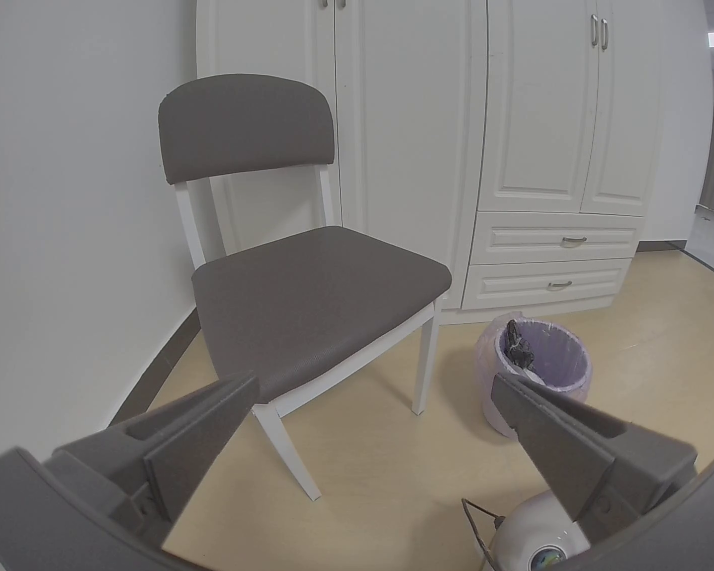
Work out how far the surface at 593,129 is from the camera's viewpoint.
Approx. 52.1 cm
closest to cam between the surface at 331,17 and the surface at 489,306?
The surface at 331,17
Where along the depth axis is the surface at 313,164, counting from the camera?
Approx. 58.2 cm
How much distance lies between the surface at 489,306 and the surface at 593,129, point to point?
Approx. 70.5 cm
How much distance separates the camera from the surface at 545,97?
Approx. 49.7 cm
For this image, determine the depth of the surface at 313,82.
Approx. 53.2 cm
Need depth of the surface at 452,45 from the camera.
Approx. 45.6 cm
